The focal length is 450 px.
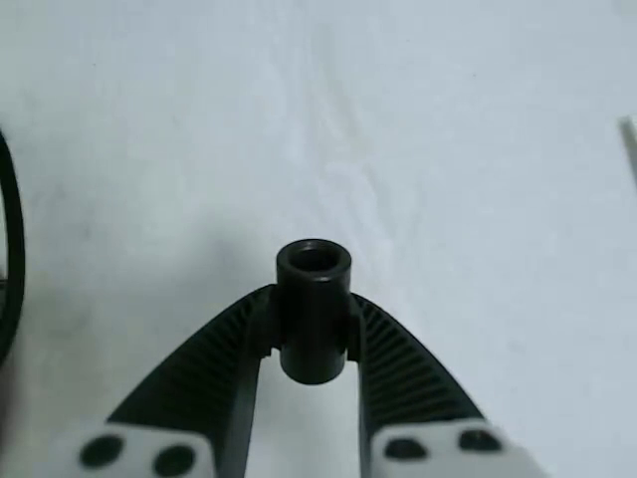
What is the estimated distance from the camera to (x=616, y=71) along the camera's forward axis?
17.6 cm

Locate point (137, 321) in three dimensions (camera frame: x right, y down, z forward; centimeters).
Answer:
(-7.3, 3.1, 17.2)

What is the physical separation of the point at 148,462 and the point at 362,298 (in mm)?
74

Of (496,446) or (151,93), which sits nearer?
(496,446)

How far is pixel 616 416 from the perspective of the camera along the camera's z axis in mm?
162

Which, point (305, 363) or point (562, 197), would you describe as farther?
point (562, 197)

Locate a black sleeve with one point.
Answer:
(314, 272)

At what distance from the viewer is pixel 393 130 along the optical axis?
176 millimetres

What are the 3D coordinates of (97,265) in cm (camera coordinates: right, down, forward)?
(-9.0, 1.0, 17.4)

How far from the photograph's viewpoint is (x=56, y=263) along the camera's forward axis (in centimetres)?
17.5

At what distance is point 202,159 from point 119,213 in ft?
0.126

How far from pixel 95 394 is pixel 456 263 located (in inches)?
5.69

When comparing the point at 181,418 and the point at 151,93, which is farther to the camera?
the point at 151,93

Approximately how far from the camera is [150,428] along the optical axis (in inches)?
3.05

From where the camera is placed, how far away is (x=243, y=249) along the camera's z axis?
0.568 feet

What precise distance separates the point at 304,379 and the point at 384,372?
0.133ft

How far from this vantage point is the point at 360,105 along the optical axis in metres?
0.178

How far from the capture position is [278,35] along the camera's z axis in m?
0.182
